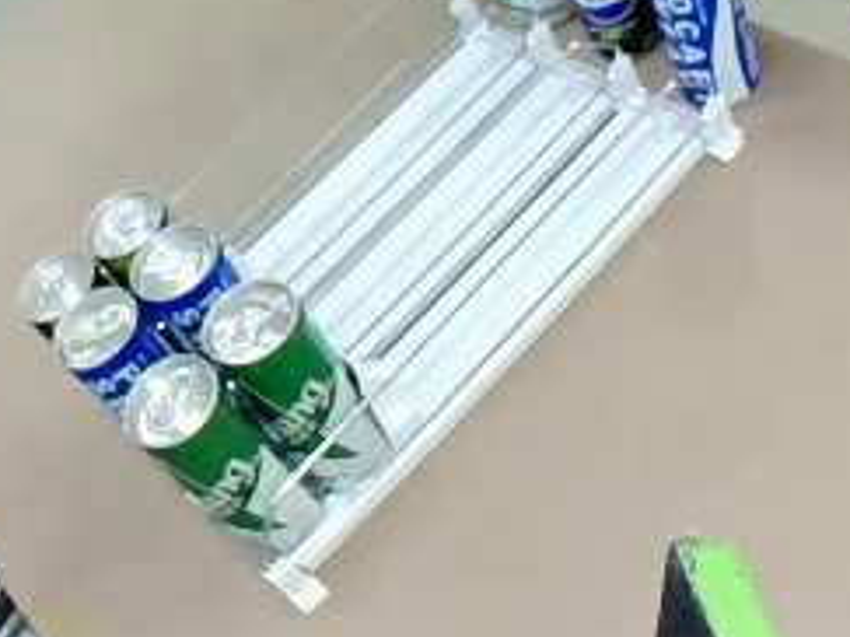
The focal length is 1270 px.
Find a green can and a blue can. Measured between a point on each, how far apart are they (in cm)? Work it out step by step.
Green can: at (260, 337), depth ≈ 60.7 cm
Blue can: at (106, 344), depth ≈ 64.8 cm
Offset across the image ≈ 8.4 cm
Depth offset = 64.8 - 60.7 = 4.1 cm
Distance = √(offset across the image² + depth offset²) = √(8.4² + 4.1²) = 9.3 cm
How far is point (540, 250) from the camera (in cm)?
75.1
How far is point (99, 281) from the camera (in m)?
0.730
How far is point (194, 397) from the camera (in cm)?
59.9
